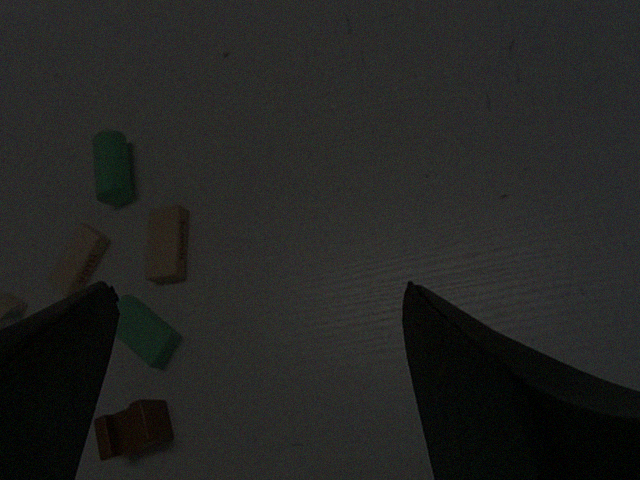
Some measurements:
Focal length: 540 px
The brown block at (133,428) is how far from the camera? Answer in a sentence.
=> The brown block at (133,428) appears at a camera distance of 36.6 cm.
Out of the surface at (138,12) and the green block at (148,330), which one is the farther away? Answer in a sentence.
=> Of the surface at (138,12) and the green block at (148,330), the camera is farther from the surface at (138,12).
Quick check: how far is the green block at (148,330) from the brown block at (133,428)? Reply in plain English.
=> Straight-line distance, the green block at (148,330) to the brown block at (133,428): 7.1 cm.
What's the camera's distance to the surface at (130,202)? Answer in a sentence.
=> The camera sees the surface at (130,202) at a depth of 45.5 cm.
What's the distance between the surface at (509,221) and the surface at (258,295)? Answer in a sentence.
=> The vector from the surface at (509,221) to the surface at (258,295) has a length of 17.8 cm.
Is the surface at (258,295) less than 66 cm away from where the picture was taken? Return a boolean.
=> true
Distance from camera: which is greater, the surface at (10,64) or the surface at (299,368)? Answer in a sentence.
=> Checking the surface at (10,64) against the surface at (299,368), the farther from the camera turns out to be the surface at (10,64).
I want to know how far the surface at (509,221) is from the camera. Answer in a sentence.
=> Looking through the camera, the surface at (509,221) is about 34.3 cm away.
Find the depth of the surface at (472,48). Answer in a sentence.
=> From the lens, the surface at (472,48) is about 38.4 cm away.
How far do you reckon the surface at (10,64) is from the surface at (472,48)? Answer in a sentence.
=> The distance separating the surface at (10,64) and the surface at (472,48) is roughly 49.6 cm.
